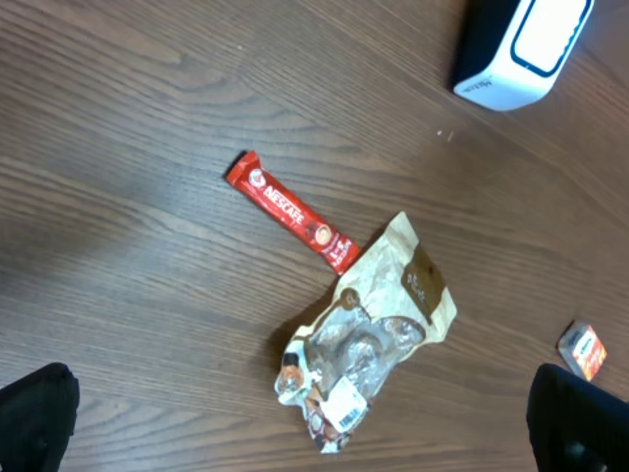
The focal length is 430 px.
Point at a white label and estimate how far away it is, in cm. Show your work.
Location: (345, 405)
Opposite edges: (329, 420), (356, 392)
Span in the image = sqrt((356 - 329)^2 + (420 - 392)^2) = 39 px
Real span: about 3.8 cm
Depth = focal length * real span / span in the image = 430 * 3.8 / 39 = 41.9 cm
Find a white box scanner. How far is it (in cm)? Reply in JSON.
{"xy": [523, 32], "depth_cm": 39.6}
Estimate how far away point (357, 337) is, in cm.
42.3
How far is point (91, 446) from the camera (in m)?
0.346
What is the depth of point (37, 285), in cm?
31.3
